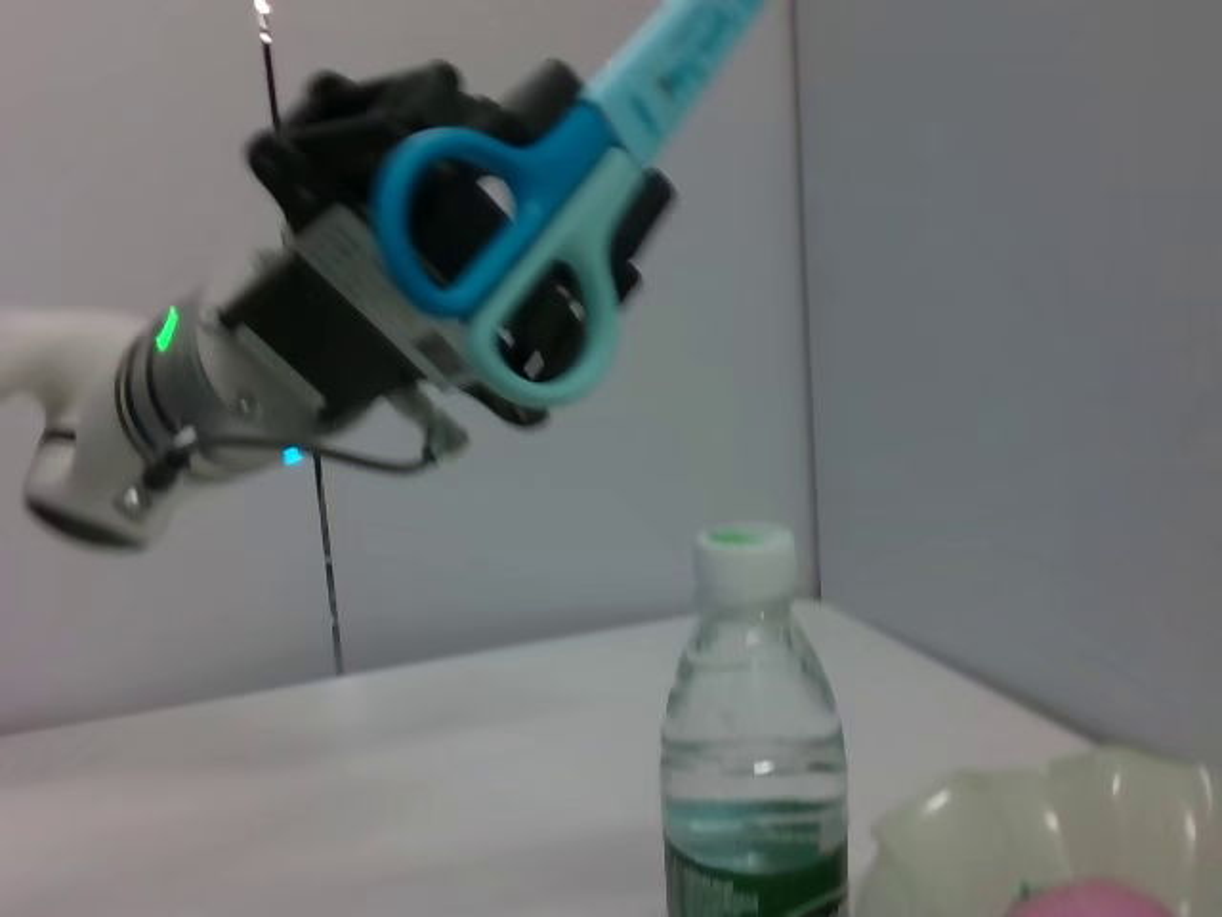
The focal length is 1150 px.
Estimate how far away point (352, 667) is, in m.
0.795
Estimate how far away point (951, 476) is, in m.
0.695
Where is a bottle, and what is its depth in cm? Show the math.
Location: (753, 740)
Opposite edges: (665, 720), (839, 720)
Size in the image = 839 - 665 = 174 px
True size ≈ 5.4 cm
Depth = focal length * true size / size in the image = 1150 * 5.4 / 174 = 35.7 cm
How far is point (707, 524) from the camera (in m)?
0.843
